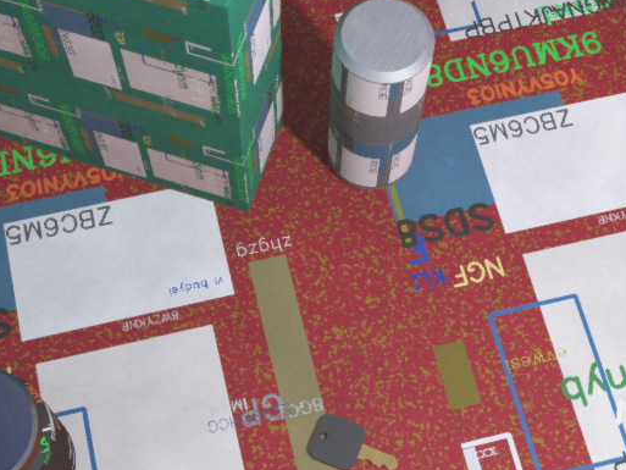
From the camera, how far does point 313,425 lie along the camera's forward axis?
2.128 feet

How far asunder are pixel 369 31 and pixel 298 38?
0.162 meters

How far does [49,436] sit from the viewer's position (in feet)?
1.867

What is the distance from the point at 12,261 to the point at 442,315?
0.258 m

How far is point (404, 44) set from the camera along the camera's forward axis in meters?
0.592

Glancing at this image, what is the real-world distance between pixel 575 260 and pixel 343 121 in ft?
0.555

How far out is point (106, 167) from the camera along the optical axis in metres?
0.707

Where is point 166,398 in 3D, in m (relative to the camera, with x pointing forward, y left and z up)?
(0.654, 0.084, -0.093)

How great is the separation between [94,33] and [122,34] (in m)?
0.017

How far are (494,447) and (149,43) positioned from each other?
11.57 inches

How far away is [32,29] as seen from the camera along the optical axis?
1.894ft

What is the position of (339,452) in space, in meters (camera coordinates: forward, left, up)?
(0.639, -0.015, -0.122)

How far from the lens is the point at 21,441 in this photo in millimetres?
548

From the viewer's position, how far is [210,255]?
68.9cm

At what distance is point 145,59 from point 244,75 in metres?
0.049

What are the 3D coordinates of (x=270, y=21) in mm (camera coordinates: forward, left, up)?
(599, 22, 111)

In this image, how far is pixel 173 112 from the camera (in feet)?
2.002

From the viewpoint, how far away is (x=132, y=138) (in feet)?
2.153
